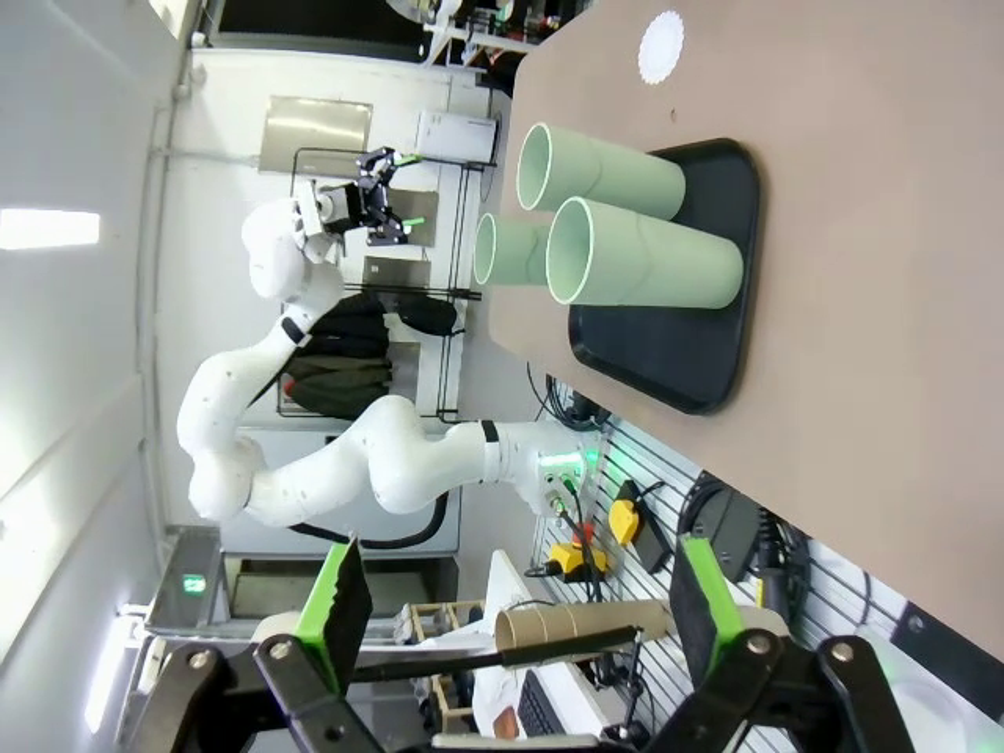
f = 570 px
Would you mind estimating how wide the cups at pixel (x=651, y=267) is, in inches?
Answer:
About 3.0 inches.
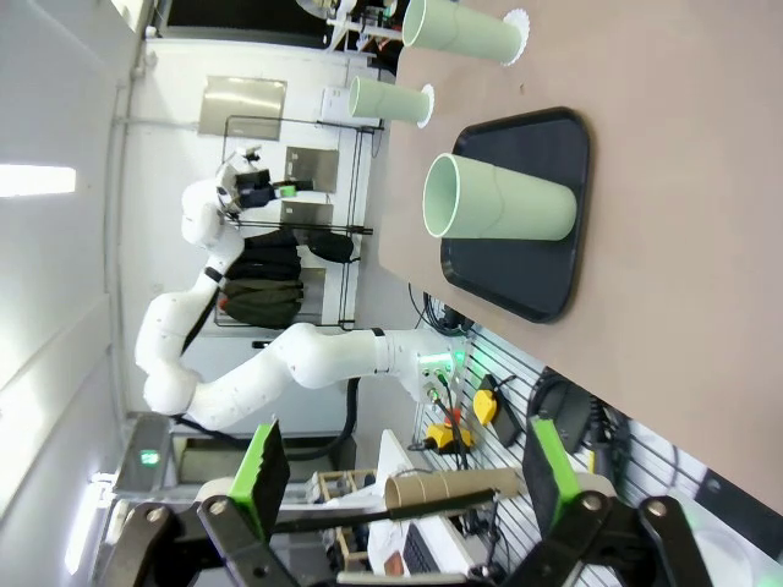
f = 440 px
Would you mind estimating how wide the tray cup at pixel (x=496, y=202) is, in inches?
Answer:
About 3.0 inches.
